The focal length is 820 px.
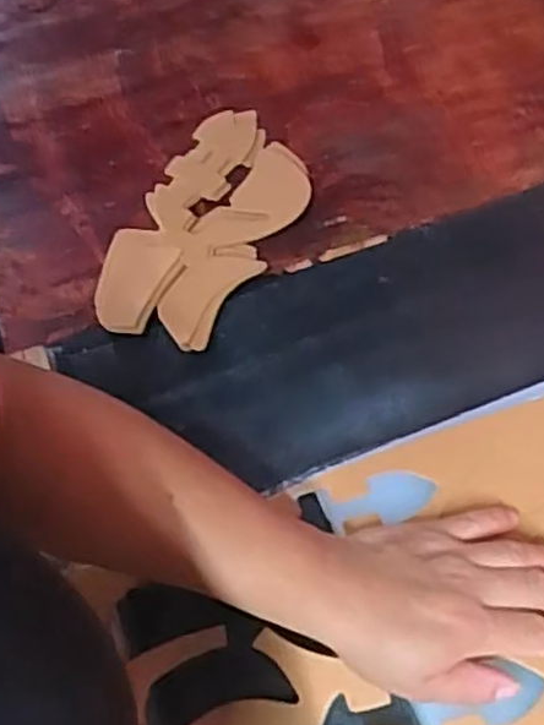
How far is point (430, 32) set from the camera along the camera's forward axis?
71.6cm

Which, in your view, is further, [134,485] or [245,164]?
[245,164]

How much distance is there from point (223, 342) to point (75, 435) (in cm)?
18.7

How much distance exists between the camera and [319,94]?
680 millimetres

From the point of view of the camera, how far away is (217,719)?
0.451 m

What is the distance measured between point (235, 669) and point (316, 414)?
15.9 centimetres

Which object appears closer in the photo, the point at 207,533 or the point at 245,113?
the point at 207,533

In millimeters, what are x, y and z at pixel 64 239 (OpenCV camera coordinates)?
(-160, -95, 620)

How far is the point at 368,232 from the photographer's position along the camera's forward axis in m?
0.614

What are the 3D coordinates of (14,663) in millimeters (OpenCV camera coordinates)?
(-77, 89, 247)

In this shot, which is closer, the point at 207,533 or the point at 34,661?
the point at 34,661

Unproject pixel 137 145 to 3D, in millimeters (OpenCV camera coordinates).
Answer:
(-110, -178, 656)

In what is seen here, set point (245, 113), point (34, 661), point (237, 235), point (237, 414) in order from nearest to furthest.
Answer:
point (34, 661) → point (237, 414) → point (237, 235) → point (245, 113)

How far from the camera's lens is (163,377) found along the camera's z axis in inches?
21.60

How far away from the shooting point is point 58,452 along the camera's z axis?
39.3 centimetres

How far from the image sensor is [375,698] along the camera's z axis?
441mm

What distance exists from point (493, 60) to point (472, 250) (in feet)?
0.679

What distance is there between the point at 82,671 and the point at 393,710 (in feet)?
0.734

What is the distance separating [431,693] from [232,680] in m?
0.112

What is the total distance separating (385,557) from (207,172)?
0.339m

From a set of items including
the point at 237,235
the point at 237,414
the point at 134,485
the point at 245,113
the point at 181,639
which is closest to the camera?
the point at 134,485

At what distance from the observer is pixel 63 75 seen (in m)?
0.706

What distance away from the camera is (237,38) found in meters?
0.716
